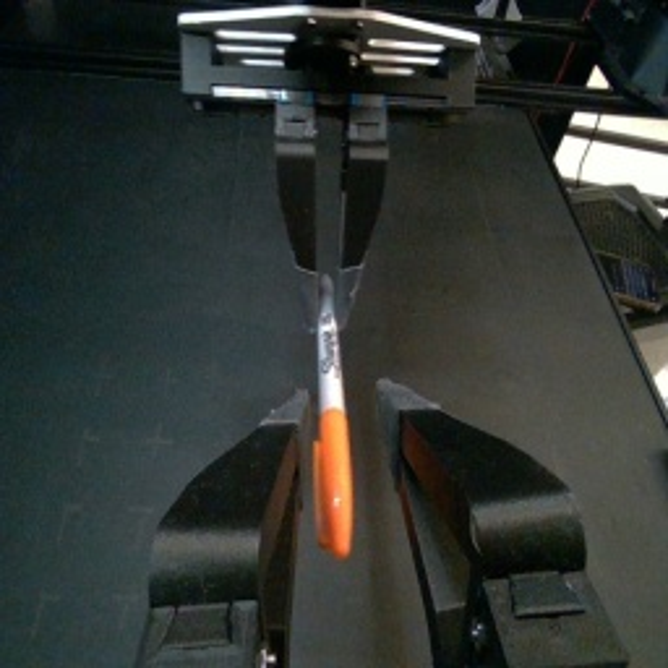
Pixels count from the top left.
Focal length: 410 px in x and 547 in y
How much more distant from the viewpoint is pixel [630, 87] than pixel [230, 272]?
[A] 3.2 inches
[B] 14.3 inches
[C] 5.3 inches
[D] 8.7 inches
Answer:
D
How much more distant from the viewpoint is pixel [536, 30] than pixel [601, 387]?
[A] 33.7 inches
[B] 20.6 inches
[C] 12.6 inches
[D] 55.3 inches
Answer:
C
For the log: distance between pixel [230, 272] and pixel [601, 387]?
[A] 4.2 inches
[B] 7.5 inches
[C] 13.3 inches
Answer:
C
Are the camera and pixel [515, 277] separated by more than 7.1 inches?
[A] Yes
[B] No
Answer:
A
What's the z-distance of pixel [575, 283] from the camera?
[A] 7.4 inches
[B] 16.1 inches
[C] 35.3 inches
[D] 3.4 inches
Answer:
B
